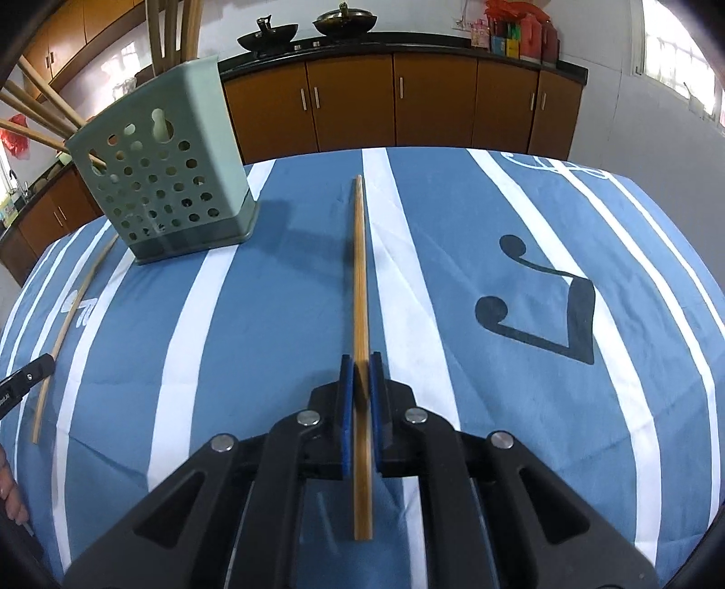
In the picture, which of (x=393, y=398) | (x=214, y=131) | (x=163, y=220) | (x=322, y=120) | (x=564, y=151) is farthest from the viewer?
(x=564, y=151)

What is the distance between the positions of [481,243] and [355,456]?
159mm

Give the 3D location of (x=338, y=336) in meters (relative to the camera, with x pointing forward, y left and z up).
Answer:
(0.144, 0.012, -0.021)

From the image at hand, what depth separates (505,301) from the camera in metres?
0.151

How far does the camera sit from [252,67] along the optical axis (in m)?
0.827

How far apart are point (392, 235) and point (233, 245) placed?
0.406ft

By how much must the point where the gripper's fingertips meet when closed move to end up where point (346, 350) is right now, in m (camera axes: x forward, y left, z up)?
(0.010, 0.009, 0.009)

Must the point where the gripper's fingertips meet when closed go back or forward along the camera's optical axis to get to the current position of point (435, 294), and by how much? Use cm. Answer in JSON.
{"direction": "forward", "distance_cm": 2.8}

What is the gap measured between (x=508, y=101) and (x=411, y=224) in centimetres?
145.3

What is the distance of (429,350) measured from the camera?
0.444 ft

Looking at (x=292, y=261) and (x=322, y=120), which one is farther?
(x=322, y=120)

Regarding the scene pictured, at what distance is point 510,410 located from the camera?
111 mm

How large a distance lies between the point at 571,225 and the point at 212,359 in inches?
11.92

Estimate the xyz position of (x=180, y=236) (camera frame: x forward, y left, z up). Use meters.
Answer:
(0.189, 0.148, 0.048)

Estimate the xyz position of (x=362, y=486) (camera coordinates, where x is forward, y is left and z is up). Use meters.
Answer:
(0.093, 0.000, -0.077)

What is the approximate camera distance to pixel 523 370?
12.2 cm

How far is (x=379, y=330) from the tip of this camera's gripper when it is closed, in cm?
2.5

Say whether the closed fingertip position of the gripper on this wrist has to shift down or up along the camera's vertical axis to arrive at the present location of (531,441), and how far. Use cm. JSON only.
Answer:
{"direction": "down", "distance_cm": 3.2}

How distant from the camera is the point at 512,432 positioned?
103mm

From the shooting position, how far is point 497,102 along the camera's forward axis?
104.3 cm

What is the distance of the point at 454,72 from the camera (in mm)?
929

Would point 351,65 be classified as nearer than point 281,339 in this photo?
No

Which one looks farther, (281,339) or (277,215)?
(277,215)

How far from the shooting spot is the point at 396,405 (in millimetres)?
82

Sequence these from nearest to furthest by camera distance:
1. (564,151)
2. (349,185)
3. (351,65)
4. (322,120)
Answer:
(349,185), (351,65), (322,120), (564,151)

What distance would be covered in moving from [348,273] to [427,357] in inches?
2.83

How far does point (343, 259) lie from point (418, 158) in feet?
0.586
